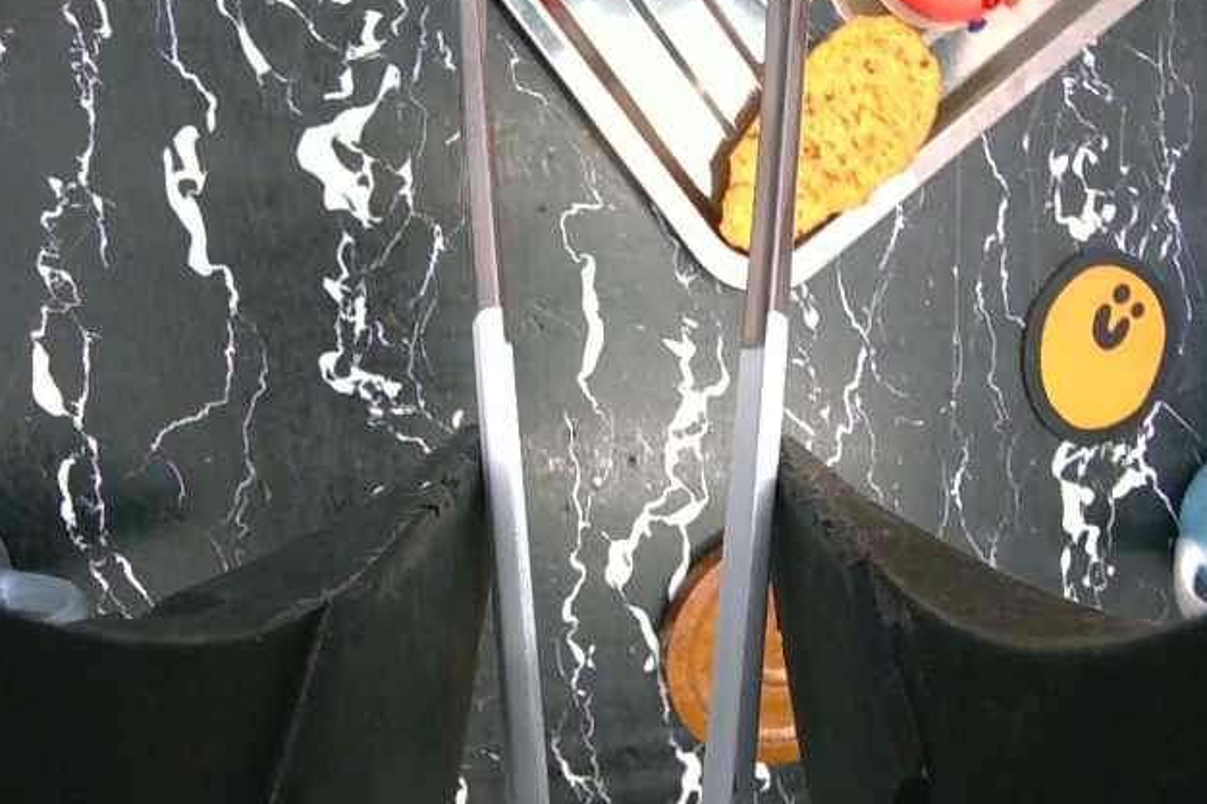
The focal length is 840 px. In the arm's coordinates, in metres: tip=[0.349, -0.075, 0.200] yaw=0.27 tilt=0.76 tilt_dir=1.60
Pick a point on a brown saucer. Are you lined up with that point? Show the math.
Brown saucer: pixel (695, 612)
Spot straight below the gripper: (534, 327)
Error right in the image ≈ 0.064 m
Error up in the image ≈ -0.121 m
Image right, in the arm's axes = (cos(yaw), sin(yaw)) = (cos(0.27), sin(0.27)) = (0.964, 0.267)
Image up, in the arm's axes = (-sin(yaw), cos(yaw)) = (-0.267, 0.964)
Move = error right · image right + error up · image up = 0.064 · (0.964, 0.267) + (-0.121) · (-0.267, 0.964) = (0.094, -0.100) m
New position = tip + move = (0.349, -0.075) + (0.094, -0.100) = (0.443, -0.175) m
Length of the move = √(0.094² + (-0.100)²) = 0.137 m
Lined up (within 0.02 m)? 0.137 ≥ 0.02, so no
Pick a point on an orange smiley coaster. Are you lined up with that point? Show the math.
Orange smiley coaster: pixel (1103, 330)
Spot straight below the gripper: (534, 327)
Error right in the image ≈ 0.257 m
Error up in the image ≈ -0.007 m
Image right, in the arm's axes = (cos(yaw), sin(yaw)) = (cos(0.27), sin(0.27)) = (0.964, 0.267)
Image up, in the arm's axes = (-sin(yaw), cos(yaw)) = (-0.267, 0.964)
Move = error right · image right + error up · image up = 0.257 · (0.964, 0.267) + (-0.007) · (-0.267, 0.964) = (0.250, 0.062) m
New position = tip + move = (0.349, -0.075) + (0.250, 0.062) = (0.599, -0.013) m
Length of the move = √(0.250² + 0.062²) = 0.258 m
Lined up (within 0.02 m)? 0.258 ≥ 0.02, so no
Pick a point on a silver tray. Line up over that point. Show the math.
Silver tray: pixel (648, 31)
Spot straight below the gripper: (534, 327)
Error right in the image ≈ 0.045 m
Error up in the image ≈ 0.113 m
Image right, in the arm's axes = (cos(yaw), sin(yaw)) = (cos(0.27), sin(0.27)) = (0.964, 0.267)
Image up, in the arm's axes = (-sin(yaw), cos(yaw)) = (-0.267, 0.964)
Move = error right · image right + error up · image up = 0.045 · (0.964, 0.267) + 0.113 · (-0.267, 0.964) = (0.013, 0.121) m
New position = tip + move = (0.349, -0.075) + (0.013, 0.121) = (0.362, 0.046) m
Length of the move = √(0.013² + 0.121²) = 0.122 m
Lined up before the move (within 0.02 m)? 0.122 ≥ 0.02, so no
